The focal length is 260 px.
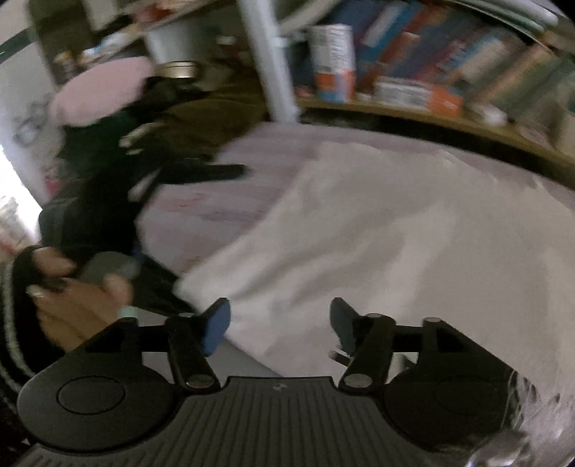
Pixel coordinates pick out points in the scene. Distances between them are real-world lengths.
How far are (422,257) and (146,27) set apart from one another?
83.0 centimetres

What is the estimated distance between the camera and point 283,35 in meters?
0.376

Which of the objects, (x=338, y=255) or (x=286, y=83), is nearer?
(x=338, y=255)

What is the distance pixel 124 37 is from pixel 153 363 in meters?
0.884

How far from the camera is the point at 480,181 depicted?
0.868 feet

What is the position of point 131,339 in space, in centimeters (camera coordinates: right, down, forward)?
(-4.3, 2.9, 6.6)

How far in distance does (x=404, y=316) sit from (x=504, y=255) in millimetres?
136

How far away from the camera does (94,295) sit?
0.127 metres

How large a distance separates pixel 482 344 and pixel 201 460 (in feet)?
0.744

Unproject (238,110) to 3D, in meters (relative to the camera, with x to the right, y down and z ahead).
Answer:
(-0.071, -0.229, 0.439)

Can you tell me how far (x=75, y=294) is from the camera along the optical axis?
120 millimetres

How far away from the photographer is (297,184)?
1.076 feet

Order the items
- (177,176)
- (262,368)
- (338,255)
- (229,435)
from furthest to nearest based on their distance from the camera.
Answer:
(338,255) → (262,368) → (177,176) → (229,435)

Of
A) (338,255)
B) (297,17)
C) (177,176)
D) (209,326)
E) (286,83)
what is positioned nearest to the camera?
(209,326)

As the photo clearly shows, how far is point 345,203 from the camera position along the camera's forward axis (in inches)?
11.70

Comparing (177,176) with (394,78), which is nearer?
(177,176)

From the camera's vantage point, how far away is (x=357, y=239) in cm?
26.3

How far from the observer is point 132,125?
0.518m

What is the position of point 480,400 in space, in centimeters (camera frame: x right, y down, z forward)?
(4.5, 3.6, 3.8)

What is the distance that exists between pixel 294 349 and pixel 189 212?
0.241 meters

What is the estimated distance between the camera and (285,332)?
0.702 feet

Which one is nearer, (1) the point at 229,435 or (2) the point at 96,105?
(1) the point at 229,435

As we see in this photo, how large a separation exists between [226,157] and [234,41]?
261 millimetres
